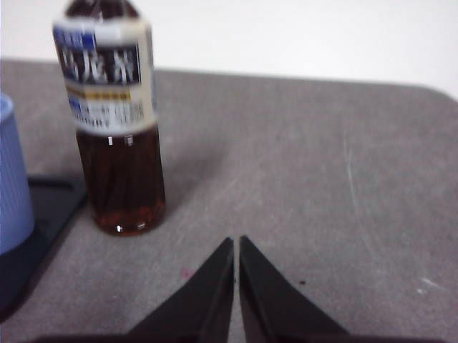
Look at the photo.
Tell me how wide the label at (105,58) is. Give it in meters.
Somewhere near 0.054 meters.
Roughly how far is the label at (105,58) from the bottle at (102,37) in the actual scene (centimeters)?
Looks like 1.2 centimeters.
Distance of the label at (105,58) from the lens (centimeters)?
Roughly 19.6 centimeters.
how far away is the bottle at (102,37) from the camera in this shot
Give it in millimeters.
Looks like 190 millimeters.
